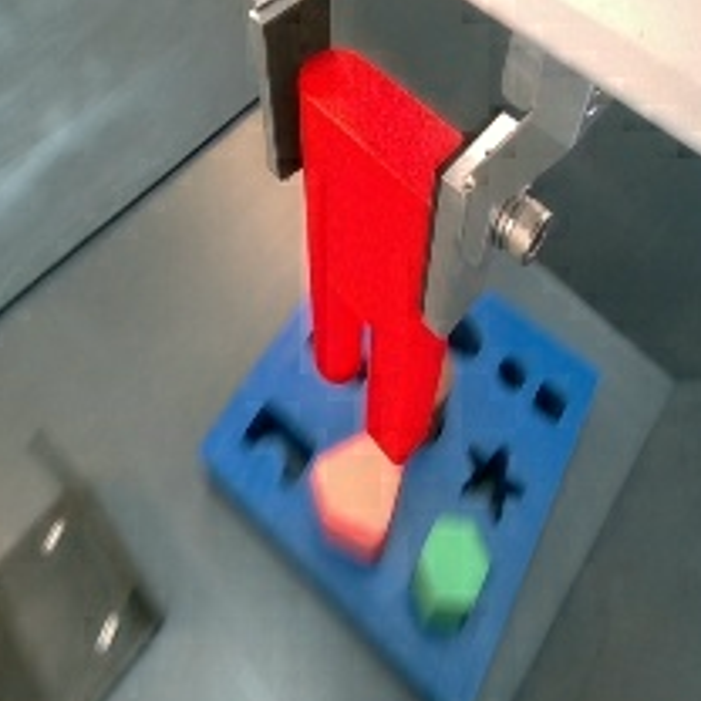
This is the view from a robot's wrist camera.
Input: Pick the nearer of point (497,689) and point (682,298). Answer in JSON.
Output: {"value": "point (497,689)"}
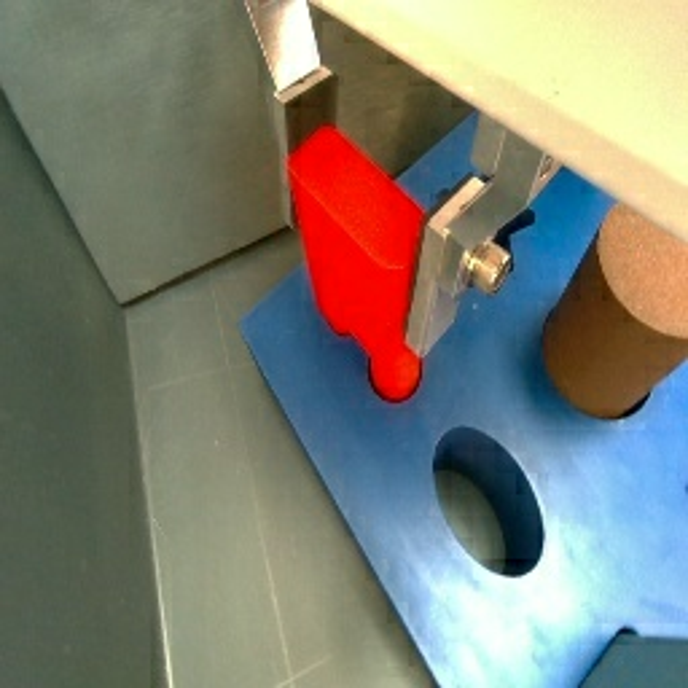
Input: Pick the nearer of point (111,415) and point (296,124). Answer in JSON.
Output: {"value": "point (296,124)"}
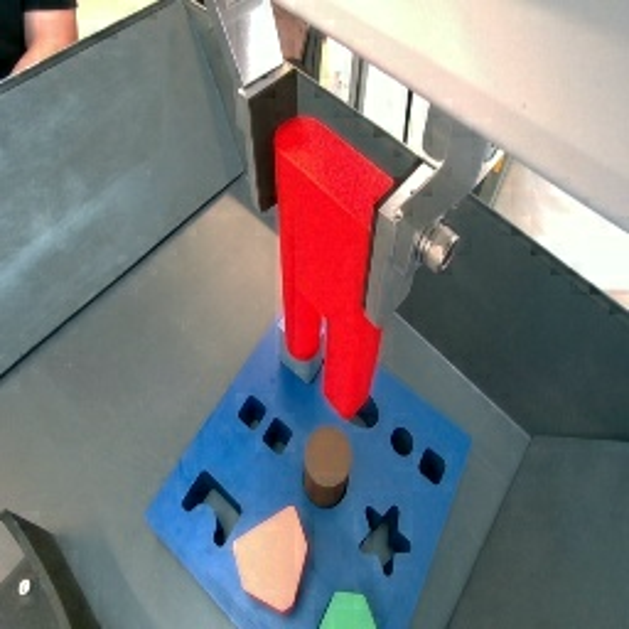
Input: Pick the nearer of point (101,475) and point (269,229). Answer in JSON.
Output: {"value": "point (101,475)"}
